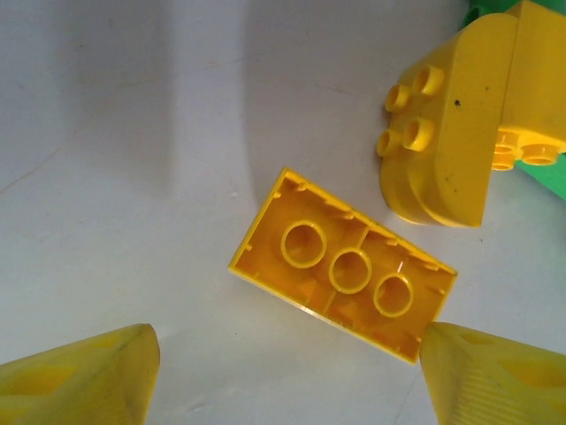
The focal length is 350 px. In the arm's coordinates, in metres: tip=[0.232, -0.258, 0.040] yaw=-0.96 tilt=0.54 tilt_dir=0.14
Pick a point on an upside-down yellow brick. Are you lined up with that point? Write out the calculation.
Upside-down yellow brick: pixel (345, 266)
Spot straight below the gripper: (269, 317)
Offset right in the picture ≈ 0.019 m
Offset up in the picture ≈ 0.018 m
Picture right, in the arm's axes = (cos(yaw), sin(yaw)) = (cos(-0.96), sin(-0.96)) = (0.574, -0.819)
Picture up, in the arm's axes = (-sin(yaw), cos(yaw)) = (0.819, 0.574)
Move = offset right · picture right + offset up · picture up = 0.019 · (0.574, -0.819) + 0.018 · (0.819, 0.574) = (0.026, -0.005) m
New position = tip + move = (0.232, -0.258) + (0.026, -0.005) = (0.258, -0.263) m
Length of the move = √(0.026² + (-0.005)²) = 0.026 m
Lined up (within 0.02 m)? 0.026 ≥ 0.02, so no
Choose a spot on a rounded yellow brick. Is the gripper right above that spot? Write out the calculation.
Rounded yellow brick: pixel (451, 133)
Spot straight below the gripper: (269, 317)
Offset right in the picture ≈ 0.046 m
Offset up in the picture ≈ 0.057 m
Picture right, in the arm's axes = (cos(yaw), sin(yaw)) = (cos(-0.96), sin(-0.96)) = (0.574, -0.819)
Picture up, in the arm's axes = (-sin(yaw), cos(yaw)) = (0.819, 0.574)
Move = offset right · picture right + offset up · picture up = 0.046 · (0.574, -0.819) + 0.057 · (0.819, 0.574) = (0.073, -0.005) m
New position = tip + move = (0.232, -0.258) + (0.073, -0.005) = (0.305, -0.263) m
Length of the move = √(0.073² + (-0.005)²) = 0.073 m
Lined up (within 0.02 m)? 0.073 ≥ 0.02, so no
